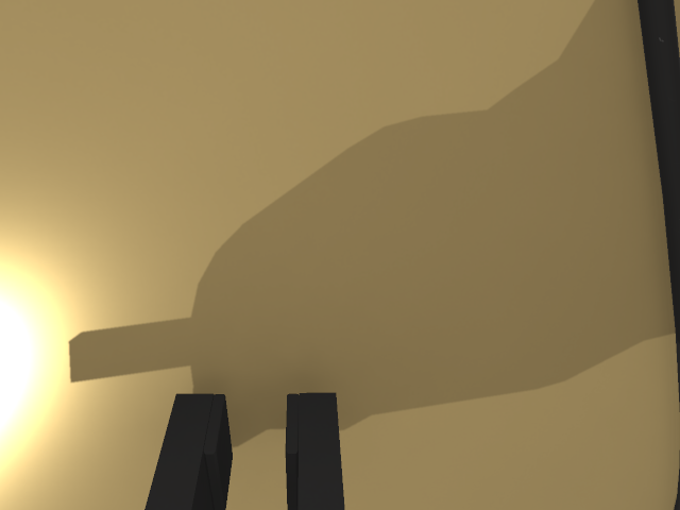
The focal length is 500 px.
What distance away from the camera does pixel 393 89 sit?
0.324 feet

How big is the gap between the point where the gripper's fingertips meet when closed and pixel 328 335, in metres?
0.03

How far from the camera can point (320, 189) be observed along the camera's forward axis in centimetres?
10.2

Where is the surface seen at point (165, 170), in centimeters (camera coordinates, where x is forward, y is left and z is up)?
(9.5, 3.3, 1.6)

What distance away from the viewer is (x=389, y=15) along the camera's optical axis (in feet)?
0.31

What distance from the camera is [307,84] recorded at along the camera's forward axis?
95 mm

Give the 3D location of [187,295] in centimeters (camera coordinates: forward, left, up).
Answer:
(10.4, 3.2, -0.9)

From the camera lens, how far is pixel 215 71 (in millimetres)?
91

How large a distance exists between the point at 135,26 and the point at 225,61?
0.02 m

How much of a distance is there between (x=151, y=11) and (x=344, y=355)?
0.08 metres

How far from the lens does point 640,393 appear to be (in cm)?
13.9

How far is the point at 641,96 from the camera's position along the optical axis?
110 mm

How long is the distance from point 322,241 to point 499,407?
0.07 metres

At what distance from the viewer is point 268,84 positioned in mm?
93

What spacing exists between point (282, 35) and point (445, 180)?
4.4 cm

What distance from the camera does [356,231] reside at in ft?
0.35

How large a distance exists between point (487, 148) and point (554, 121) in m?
0.01

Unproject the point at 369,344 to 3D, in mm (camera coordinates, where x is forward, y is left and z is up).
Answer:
(117, -7, -21)

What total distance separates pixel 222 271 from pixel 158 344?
0.071 ft
